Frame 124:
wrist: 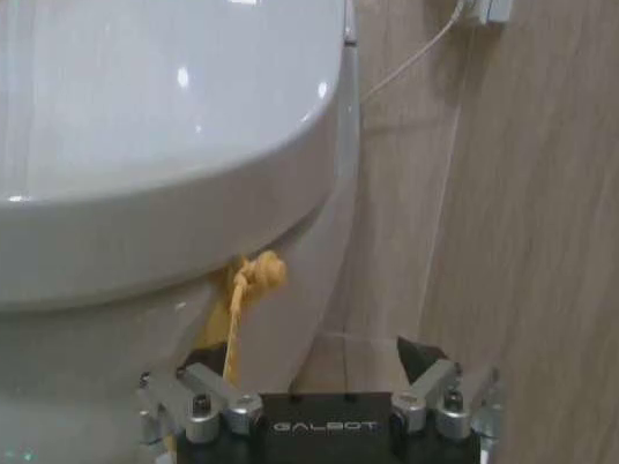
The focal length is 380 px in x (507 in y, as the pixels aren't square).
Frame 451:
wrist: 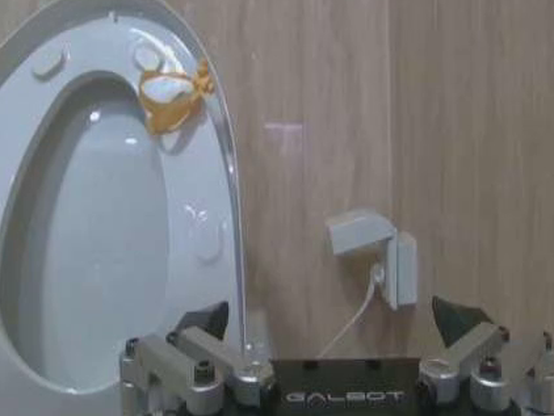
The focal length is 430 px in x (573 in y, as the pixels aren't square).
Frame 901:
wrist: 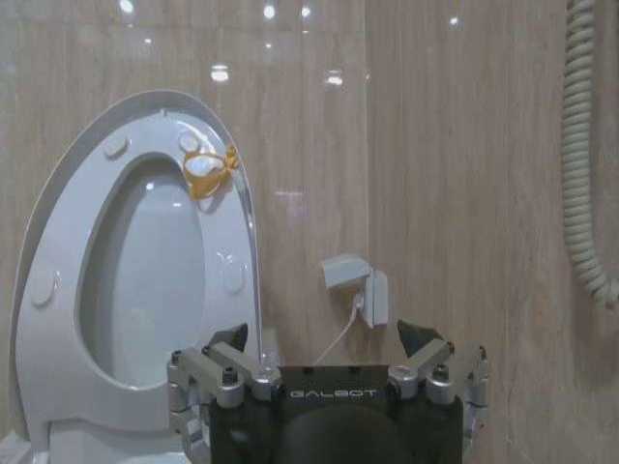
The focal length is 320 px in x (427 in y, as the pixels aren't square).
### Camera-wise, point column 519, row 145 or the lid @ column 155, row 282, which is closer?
Point column 519, row 145

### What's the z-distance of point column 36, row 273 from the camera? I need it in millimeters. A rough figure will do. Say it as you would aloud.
Four hundred ninety-four millimetres

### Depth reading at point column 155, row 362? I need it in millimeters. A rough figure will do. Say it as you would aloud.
Five hundred forty-three millimetres

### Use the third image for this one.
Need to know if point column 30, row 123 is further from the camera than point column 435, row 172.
Yep

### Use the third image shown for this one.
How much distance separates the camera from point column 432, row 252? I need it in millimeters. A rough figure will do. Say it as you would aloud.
Five hundred eighteen millimetres

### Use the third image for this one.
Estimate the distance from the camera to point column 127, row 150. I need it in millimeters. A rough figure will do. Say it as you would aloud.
Five hundred seventy-two millimetres

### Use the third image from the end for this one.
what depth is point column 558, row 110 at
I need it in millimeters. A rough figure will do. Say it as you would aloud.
Four hundred fifty-seven millimetres

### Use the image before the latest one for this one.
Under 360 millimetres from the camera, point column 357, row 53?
Nope

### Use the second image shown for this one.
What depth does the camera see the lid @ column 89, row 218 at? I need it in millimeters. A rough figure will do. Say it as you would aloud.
Five hundred ninety-six millimetres

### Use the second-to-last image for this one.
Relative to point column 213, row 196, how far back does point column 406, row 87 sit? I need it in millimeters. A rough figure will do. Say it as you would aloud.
Two hundred nine millimetres

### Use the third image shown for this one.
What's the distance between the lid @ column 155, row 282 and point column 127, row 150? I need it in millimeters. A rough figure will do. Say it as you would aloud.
One hundred eighty-eight millimetres

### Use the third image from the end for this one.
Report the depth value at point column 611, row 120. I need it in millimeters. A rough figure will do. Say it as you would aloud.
Three hundred seventy-seven millimetres

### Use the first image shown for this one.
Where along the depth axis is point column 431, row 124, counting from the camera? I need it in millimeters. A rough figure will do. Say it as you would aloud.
Seven hundred fifty-seven millimetres

